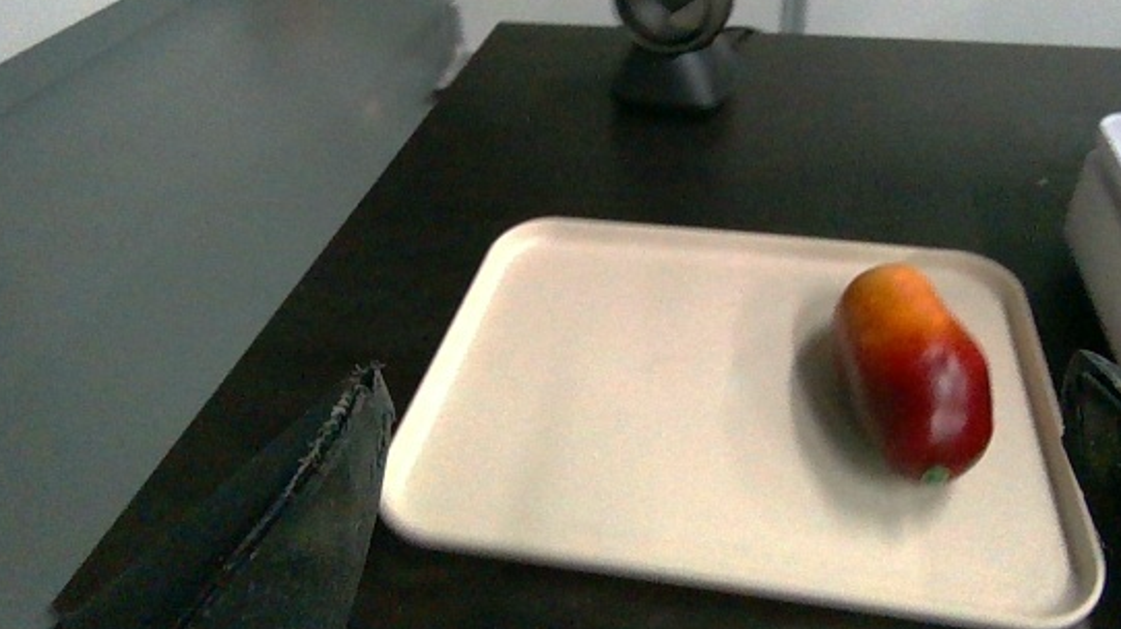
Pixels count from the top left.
Cutting the print down the middle and keeping only the right piece, would you still have most of the dark red mango?
Yes.

Hit the dark red mango from its left side, as seen in the image: would it move toward the picture's middle?
No.

